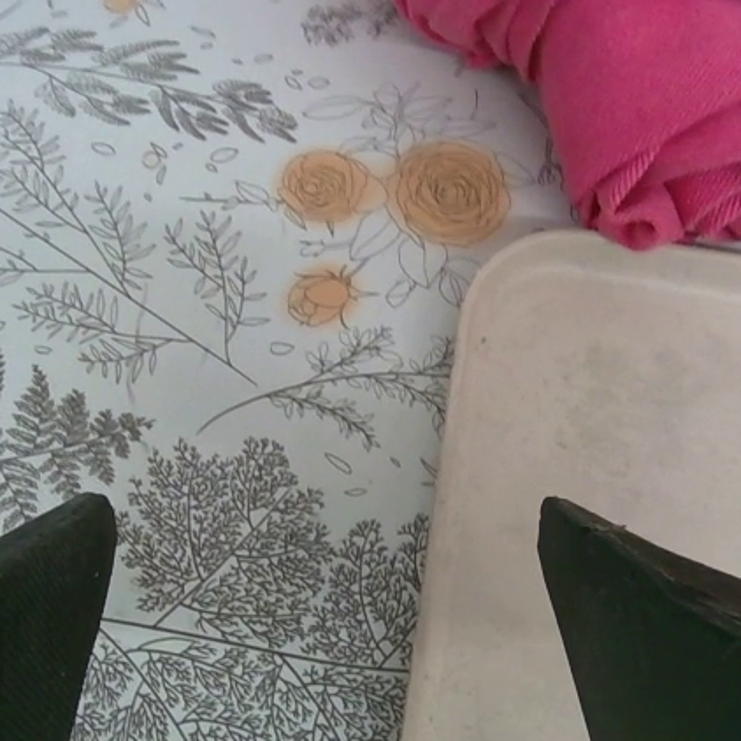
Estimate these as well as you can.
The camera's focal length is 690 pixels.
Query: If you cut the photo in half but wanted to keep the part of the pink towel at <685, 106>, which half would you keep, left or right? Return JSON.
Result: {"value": "right"}
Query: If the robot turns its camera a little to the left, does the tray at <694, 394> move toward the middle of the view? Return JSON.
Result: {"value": "no"}
